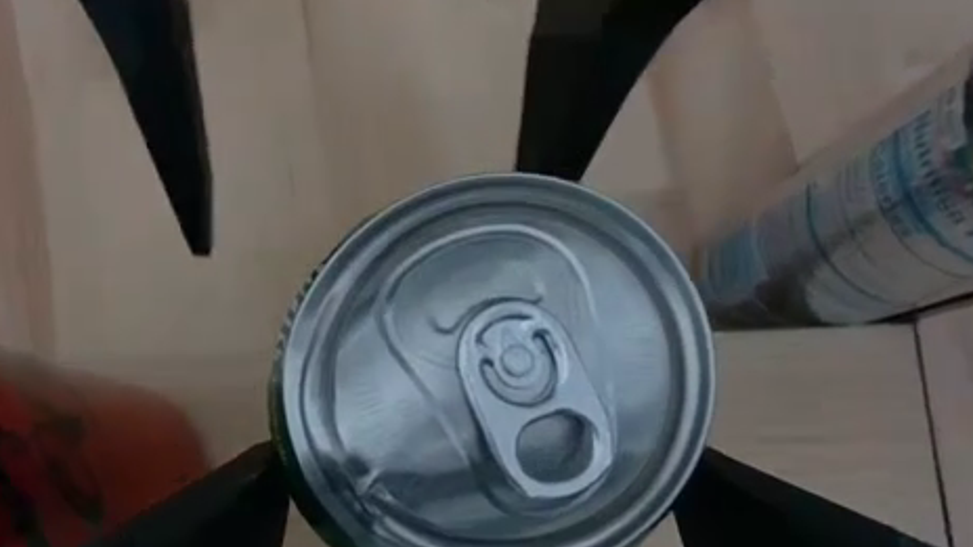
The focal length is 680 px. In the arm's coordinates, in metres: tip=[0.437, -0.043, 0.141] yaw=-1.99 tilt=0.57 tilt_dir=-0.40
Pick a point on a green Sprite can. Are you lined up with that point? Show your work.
Green Sprite can: pixel (493, 374)
Where the gripper would land: (489, 481)
Gap right in the image ≈ -0.001 m
Gap up in the image ≈ 0.013 m
Image right, in the arm's axes = (cos(yaw), sin(yaw)) = (cos(-1.99), sin(-1.99)) = (-0.407, -0.913)
Image up, in the arm's axes = (-sin(yaw), cos(yaw)) = (0.913, -0.407)
Move = gap right * image right + gap up * image up = -0.001 * (-0.407, -0.913) + 0.013 * (0.913, -0.407) = (0.012, -0.004) m
Goal = tip + move = (0.437, -0.043) + (0.012, -0.004) = (0.449, -0.047) m
Distance to move = sqrt(0.012^2 + (-0.004)^2) = 0.013 m
Lined up (within 0.02 m)? 0.013 < 0.02, so yes
